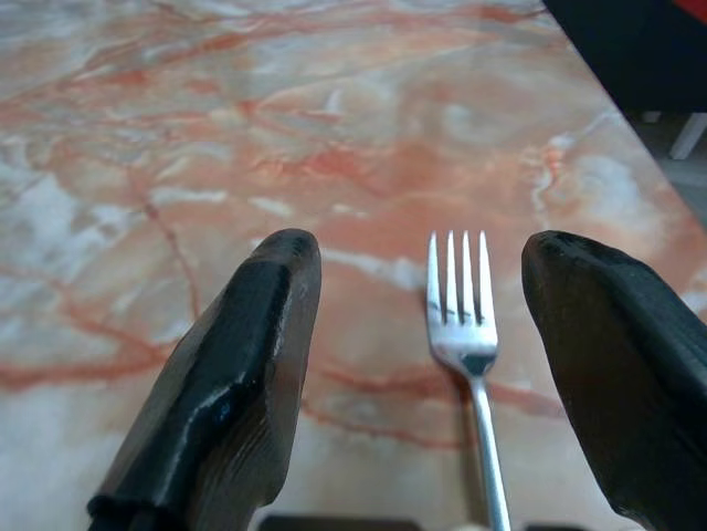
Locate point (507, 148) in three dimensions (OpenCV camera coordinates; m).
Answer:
(0.083, -0.060, 0.236)

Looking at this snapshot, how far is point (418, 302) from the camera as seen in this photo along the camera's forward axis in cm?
15.6

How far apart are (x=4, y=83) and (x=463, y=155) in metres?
0.316

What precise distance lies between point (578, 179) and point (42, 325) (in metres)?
0.232

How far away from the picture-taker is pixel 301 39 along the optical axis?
14.36 inches

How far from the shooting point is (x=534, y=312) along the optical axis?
0.098m

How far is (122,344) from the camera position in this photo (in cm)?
14.6

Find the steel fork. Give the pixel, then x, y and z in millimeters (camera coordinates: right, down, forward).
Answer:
(468, 343), at (37, 26, 141)

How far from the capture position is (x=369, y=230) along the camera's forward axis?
185 mm

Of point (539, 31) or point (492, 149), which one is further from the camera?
point (539, 31)

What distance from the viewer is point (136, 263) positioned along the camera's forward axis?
0.172 m

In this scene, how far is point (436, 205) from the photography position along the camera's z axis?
19.9cm

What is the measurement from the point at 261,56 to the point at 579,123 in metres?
0.231

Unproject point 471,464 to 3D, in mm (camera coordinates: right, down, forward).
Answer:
(32, 54, 118)

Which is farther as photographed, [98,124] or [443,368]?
[98,124]

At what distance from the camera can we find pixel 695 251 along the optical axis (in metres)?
0.175

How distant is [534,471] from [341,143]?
0.592 ft

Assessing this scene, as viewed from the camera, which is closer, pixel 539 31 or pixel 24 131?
pixel 24 131
